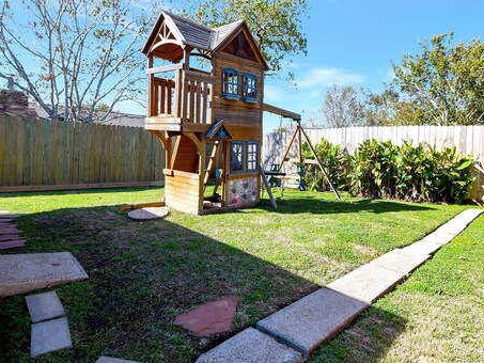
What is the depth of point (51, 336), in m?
2.240
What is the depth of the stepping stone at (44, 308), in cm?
266.2
